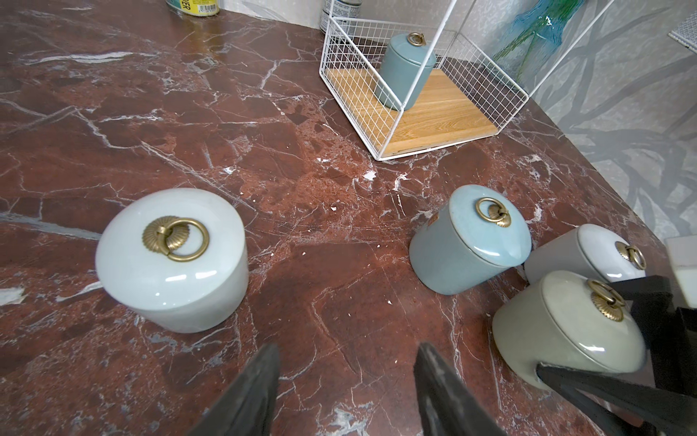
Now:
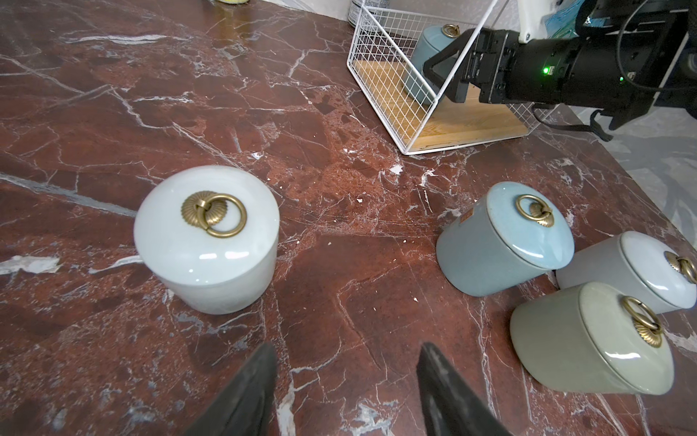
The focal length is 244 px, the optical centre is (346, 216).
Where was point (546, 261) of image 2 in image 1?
[504, 260]
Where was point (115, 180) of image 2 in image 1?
[82, 204]
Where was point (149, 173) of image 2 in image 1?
[117, 194]
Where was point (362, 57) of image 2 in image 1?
[333, 65]
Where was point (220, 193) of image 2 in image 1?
[182, 218]
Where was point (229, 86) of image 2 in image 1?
[199, 101]
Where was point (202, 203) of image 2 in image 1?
[161, 229]
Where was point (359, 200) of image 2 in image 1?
[333, 208]
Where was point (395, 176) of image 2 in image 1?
[369, 182]
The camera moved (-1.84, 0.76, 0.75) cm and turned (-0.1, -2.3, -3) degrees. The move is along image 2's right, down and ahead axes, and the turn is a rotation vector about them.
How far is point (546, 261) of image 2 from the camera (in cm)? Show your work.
Match in image 1: (504, 260)
Lens distortion: small
Corrected for the turn = (504, 260) rotated by (0.1, 2.3, 3) degrees = (516, 269)
Disparity in x = 516 - 546 = -30 px
Pixels from centre = 516 - 346 = 170 px
Depth = (focal length * move right - pixels from centre * move ahead) / disparity = (244 * (-1.84) - 170 * 0.75) / (-30) = (-448.96 - 127.5) / (-30) = -576.46 / (-30) = 19.2 cm
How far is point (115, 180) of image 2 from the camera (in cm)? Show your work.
Match in image 1: (82, 204)
Lens distortion: small
Corrected for the turn = (82, 204) rotated by (0.1, 2.3, 3) degrees = (103, 191)
Disparity in x = 103 - 115 = -12 px
Pixels from centre = 103 - 346 = -243 px
Depth = (focal length * move right - pixels from centre * move ahead) / disparity = (244 * (-1.84) - (-243) * 0.75) / (-12) = (-448.96 - (-182.25)) / (-12) = -266.71 / (-12) = 22.2 cm
